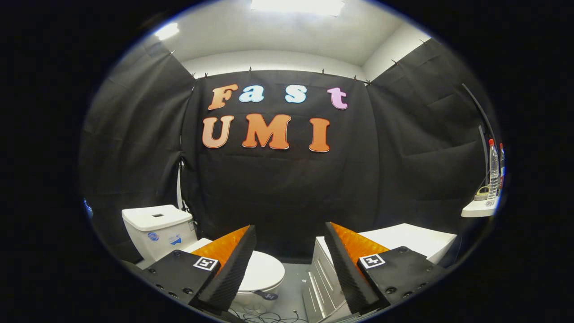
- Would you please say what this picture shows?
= It shows a fisheye view from a gripper with two orange and black fingers, facing a black-curtained area with a white toilet and colourful letters on the back curtain.
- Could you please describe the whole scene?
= A gripper with orange and black fingers points into a space enclosed by black curtains, under a ceiling with bright lights. Colourful letters spelling "Fast UMI" hang on the back curtain. A white toilet stands on the left, a white cabinet-like unit with drawers is on the right, and cables lie on the floor between them.
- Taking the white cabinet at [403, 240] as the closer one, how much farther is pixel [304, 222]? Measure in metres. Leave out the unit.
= 0.765
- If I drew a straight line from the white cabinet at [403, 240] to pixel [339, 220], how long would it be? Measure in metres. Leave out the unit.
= 0.768
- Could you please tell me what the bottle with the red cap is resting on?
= The bottle with the red cap is on a white shelf at the right side.
